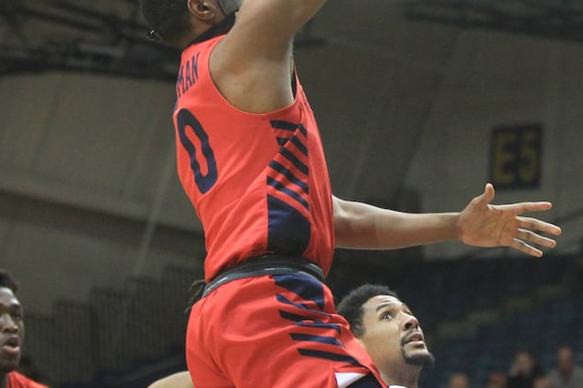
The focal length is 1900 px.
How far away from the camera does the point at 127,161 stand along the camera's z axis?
25.9 meters

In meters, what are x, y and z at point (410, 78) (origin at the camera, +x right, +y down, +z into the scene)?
(1.79, -1.73, 28.46)

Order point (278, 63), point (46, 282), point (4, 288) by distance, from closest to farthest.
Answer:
point (278, 63) → point (4, 288) → point (46, 282)

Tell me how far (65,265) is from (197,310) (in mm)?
20879

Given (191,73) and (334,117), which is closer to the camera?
(191,73)

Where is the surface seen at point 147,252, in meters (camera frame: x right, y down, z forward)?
(-1.98, 0.81, 26.25)

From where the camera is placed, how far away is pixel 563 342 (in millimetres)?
22463

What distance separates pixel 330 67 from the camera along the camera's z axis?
27.4 metres

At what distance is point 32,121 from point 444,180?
6.70 m

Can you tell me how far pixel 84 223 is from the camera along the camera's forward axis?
25.8 metres

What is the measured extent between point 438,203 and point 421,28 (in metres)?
2.67

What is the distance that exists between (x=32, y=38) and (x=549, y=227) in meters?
18.6

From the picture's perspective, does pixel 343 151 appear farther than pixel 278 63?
Yes

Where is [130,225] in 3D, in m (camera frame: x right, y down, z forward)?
(-2.22, 0.43, 26.29)

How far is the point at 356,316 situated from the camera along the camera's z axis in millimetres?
6425

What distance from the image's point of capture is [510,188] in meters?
27.8

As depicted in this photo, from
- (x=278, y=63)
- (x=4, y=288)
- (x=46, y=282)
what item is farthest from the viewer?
(x=46, y=282)

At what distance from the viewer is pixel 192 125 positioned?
4983 millimetres

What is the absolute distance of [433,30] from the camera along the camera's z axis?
92.6 feet

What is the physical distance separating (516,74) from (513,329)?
5.58 m

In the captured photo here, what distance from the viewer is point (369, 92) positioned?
2806 cm

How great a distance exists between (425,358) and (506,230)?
76 centimetres

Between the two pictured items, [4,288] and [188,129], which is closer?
[188,129]
